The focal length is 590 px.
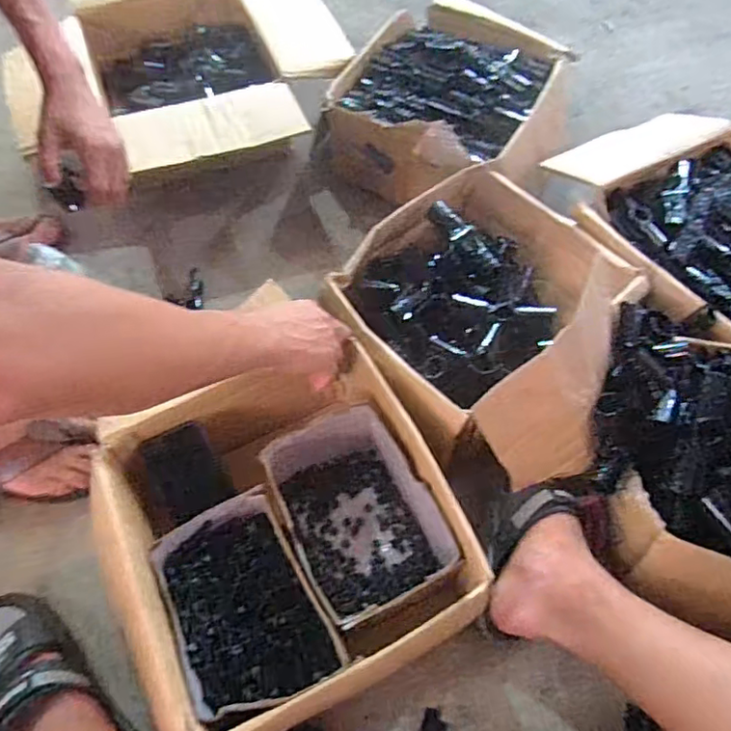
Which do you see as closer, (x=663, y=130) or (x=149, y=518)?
(x=149, y=518)

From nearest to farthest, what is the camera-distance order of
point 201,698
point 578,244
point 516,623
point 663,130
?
point 201,698
point 516,623
point 578,244
point 663,130

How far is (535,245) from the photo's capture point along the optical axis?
82.7 centimetres

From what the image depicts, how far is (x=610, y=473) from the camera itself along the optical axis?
1.977 feet

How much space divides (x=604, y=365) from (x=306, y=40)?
74.4 centimetres

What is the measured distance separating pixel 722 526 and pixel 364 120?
732 millimetres

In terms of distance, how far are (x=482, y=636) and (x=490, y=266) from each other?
446mm

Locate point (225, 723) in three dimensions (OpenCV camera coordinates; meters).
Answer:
(-0.118, 0.303, 0.487)

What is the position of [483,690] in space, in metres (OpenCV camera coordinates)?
(0.125, 0.344, 0.599)

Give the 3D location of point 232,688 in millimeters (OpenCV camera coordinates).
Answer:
(-122, 300, 536)

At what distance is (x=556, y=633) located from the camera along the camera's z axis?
547mm

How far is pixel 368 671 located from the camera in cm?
50.9

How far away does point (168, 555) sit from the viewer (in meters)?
0.59

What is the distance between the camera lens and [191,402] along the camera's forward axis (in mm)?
666

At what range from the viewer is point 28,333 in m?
0.34

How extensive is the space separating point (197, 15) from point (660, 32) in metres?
0.97

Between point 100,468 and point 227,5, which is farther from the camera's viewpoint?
point 227,5

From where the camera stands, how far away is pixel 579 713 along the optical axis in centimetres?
58.5

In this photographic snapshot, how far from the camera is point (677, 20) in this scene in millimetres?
1328

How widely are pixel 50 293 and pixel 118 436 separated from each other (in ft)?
0.99

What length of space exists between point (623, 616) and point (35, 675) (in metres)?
0.55

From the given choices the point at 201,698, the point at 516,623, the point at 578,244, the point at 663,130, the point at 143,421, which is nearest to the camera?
the point at 201,698

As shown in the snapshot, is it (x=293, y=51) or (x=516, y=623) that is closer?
(x=516, y=623)
